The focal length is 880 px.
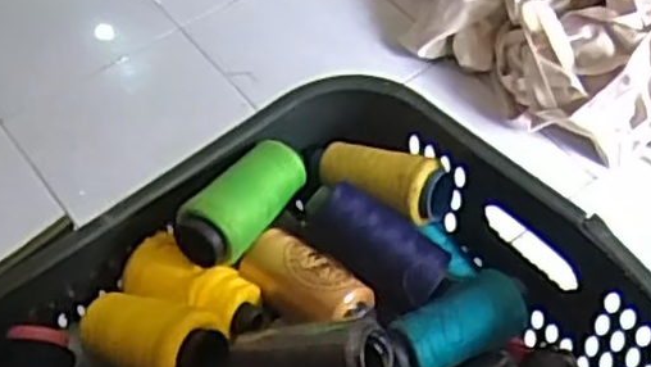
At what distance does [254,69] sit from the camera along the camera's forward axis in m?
1.801

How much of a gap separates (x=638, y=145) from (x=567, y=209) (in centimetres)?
103.9

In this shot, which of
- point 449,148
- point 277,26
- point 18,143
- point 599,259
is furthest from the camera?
point 277,26

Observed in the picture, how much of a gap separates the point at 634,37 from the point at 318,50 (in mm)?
656

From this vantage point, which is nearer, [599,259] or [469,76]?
[599,259]

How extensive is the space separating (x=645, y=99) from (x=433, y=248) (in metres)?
0.937

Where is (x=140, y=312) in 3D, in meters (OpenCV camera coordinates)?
(-0.127, 0.089, 0.623)

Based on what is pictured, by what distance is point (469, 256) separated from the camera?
2.399ft

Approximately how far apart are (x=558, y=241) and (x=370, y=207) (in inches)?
5.53

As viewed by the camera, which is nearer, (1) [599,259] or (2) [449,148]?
(1) [599,259]

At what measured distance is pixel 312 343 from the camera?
59.3 cm

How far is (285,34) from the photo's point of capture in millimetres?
1836

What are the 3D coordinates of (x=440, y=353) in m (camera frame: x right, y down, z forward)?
(0.082, 0.122, 0.633)

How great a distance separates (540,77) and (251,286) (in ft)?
3.449

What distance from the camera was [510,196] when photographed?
2.176 feet

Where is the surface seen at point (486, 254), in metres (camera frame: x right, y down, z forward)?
(0.131, 0.058, 0.714)

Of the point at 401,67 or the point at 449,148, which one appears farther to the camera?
the point at 401,67

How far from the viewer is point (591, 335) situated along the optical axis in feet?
2.121

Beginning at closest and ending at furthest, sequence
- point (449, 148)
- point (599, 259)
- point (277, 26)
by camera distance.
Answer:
point (599, 259) → point (449, 148) → point (277, 26)

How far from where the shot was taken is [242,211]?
0.639 m

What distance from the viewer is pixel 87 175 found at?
167.8 centimetres

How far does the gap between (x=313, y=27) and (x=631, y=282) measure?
4.386ft

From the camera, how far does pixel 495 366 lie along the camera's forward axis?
2.180ft
